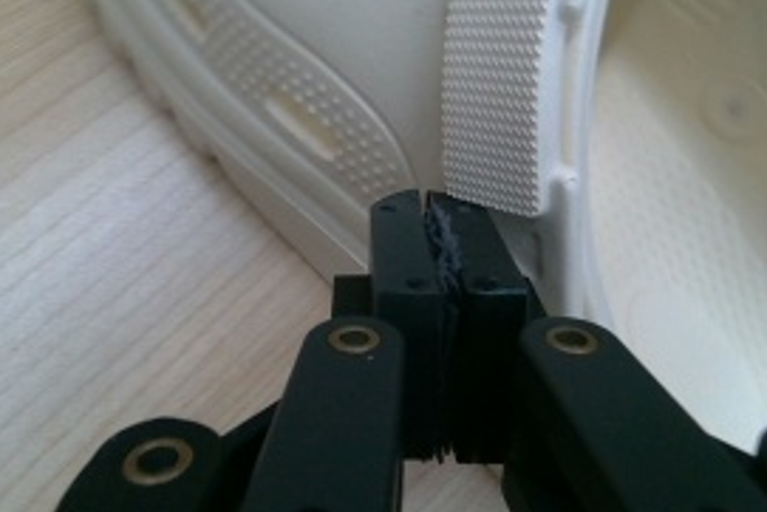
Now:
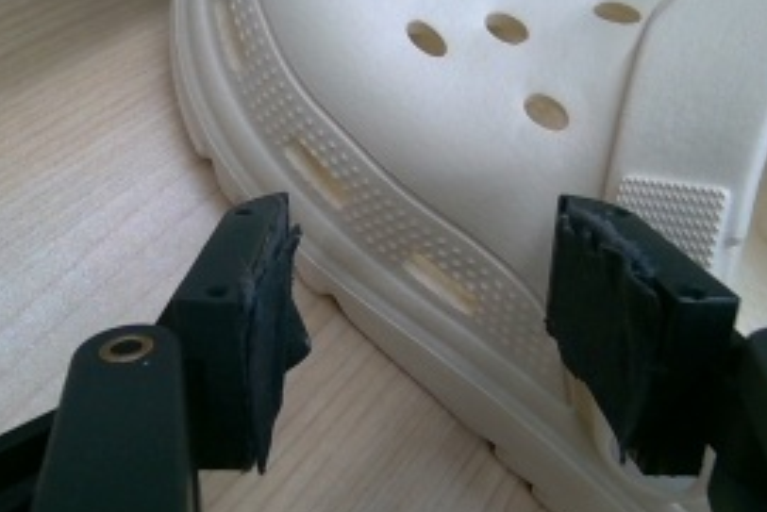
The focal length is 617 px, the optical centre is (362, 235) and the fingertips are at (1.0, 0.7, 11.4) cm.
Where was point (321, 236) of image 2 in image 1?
[191, 78]
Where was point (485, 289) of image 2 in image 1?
[338, 123]
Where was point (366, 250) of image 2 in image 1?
[231, 90]
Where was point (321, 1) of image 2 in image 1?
out of view
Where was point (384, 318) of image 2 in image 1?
[262, 178]
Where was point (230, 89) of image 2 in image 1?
out of view
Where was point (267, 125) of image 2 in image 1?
out of view
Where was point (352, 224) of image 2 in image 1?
[215, 59]
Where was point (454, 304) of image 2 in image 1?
[314, 147]
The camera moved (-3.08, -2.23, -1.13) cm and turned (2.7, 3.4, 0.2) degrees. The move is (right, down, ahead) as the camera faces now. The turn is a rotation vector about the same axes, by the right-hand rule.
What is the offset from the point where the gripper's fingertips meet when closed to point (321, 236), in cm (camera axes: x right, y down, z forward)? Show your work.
Same point in image 1: (191, 78)
Lens distortion: small
With the camera's turn undone = (191, 78) rotated by (-2.7, -3.4, -0.2) degrees = (152, 107)
Disparity in x = 152 - 321 = -169 px
Pixels from centre = 152 - 362 = -210 px
Depth = (focal length · move right - pixels from centre · move ahead) / disparity = (617 · (-3.08) - (-210) · (-1.13)) / (-169) = (-1900.36 - 237.3) / (-169) = -2137.66 / (-169) = 12.6 cm
Right of the camera = (x - centre x) · depth / focal length = (321 - 362) · 12.6 / 617 = -0.8 cm
Down from the camera = (y - centre y) · depth / focal length = (236 - 235) · 12.6 / 617 = 0.0 cm
From the fingertips = (right, down, depth) - fingertips = (-0.8, 0.0, 12.6) - (1.0, 0.7, 11.4) = (-1.8, -0.7, 1.2) cm
Between the fingers? no
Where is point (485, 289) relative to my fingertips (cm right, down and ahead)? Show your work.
Same point in image 1: (338, 123)
Lens distortion: small
With the camera's turn undone = (338, 123) rotated by (-2.7, -3.4, -0.2) degrees = (301, 153)
Disparity in x = 301 - 485 = -184 px
Pixels from centre = 301 - 362 = -61 px
Depth = (focal length · move right - pixels from centre · move ahead) / disparity = (617 · (-3.08) - (-61) · (-1.13)) / (-184) = (-1900.36 - 68.93) / (-184) = -1969.29 / (-184) = 10.7 cm
Right of the camera = (x - centre x) · depth / focal length = (485 - 362) · 10.7 / 617 = 2.1 cm
Down from the camera = (y - centre y) · depth / focal length = (289 - 235) · 10.7 / 617 = 0.9 cm
From the fingertips = (right, down, depth) - fingertips = (2.1, 0.9, 10.7) - (1.0, 0.7, 11.4) = (1.1, 0.2, -0.7) cm
Between the fingers? yes
